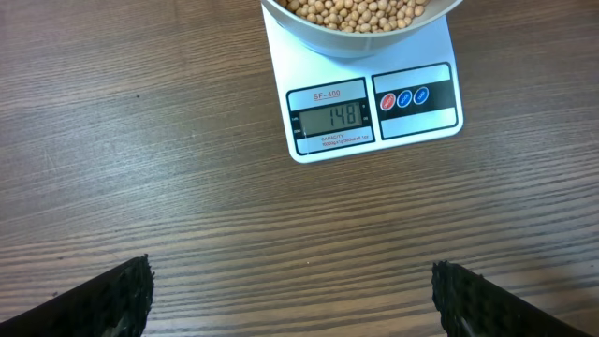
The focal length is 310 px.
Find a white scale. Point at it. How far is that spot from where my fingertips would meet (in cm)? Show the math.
Where the fingertips would meet: pixel (297, 276), depth ≈ 9.5 cm
White scale: pixel (377, 102), depth ≈ 25.6 cm
Ahead = object depth - fingertip depth = 25.6 - 9.5 = 16.1 cm
Right of the fingertips ≈ 6.6 cm
Down from the fingertips ≈ -9.0 cm
Total distance = √(ahead² + right² + down²) = √(16.1² + 6.6² + (-9.0)²) = 19.6 cm
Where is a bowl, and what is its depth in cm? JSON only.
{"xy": [335, 43], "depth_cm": 19.1}
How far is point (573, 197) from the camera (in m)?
0.271
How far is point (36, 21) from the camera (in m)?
0.283
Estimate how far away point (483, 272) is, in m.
0.270
